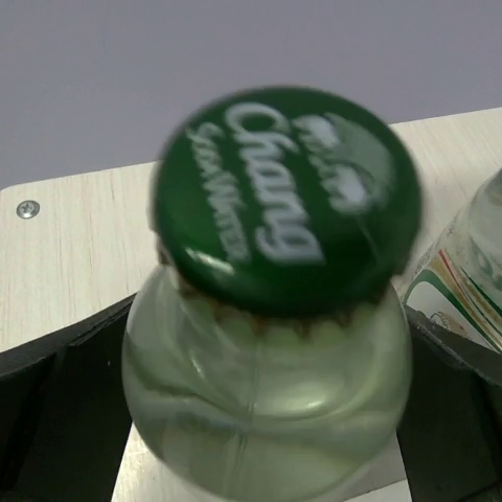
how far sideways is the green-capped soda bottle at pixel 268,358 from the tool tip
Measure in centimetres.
right 0.3 cm
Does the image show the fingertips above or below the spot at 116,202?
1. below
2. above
1
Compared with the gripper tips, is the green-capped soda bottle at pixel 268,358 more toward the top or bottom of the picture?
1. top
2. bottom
2
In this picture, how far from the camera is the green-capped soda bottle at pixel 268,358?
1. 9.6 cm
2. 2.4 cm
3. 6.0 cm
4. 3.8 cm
1
